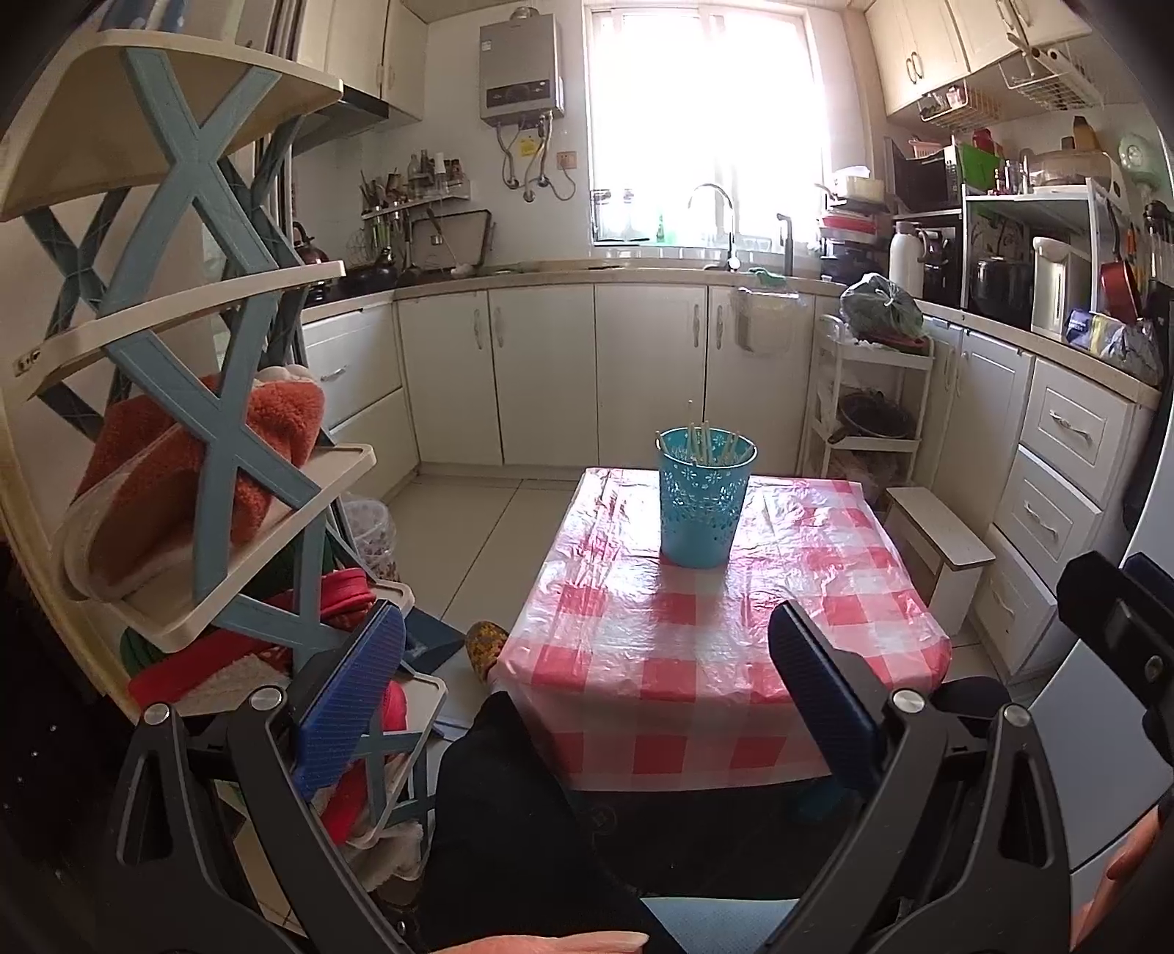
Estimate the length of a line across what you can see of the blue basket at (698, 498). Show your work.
Physical span ≈ 10.6 cm
Edges: (660, 493), (741, 507)
Span in the image = √((741 − 660)² + (507 − 493)²) = 82 px
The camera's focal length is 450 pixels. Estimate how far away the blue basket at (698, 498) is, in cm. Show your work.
Depth = focal length × physical span ÷ span in the image = 450 × 10.6 ÷ 82 = 58.2 cm
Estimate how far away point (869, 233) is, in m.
1.29
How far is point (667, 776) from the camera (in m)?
0.43
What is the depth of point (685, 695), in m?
0.40
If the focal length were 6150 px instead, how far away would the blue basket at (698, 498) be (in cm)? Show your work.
Depth = focal length × physical span ÷ span in the image = 6150 × 10.6 ÷ 82 = 795.0 cm
